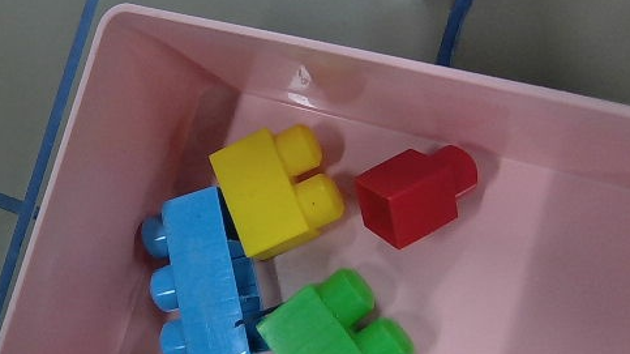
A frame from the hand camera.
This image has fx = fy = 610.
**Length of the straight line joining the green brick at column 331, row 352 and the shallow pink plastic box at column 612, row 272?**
Around 6 in

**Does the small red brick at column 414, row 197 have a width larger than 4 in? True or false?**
False

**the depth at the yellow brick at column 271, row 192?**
Around 13 in

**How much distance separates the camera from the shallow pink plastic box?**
Around 12 in

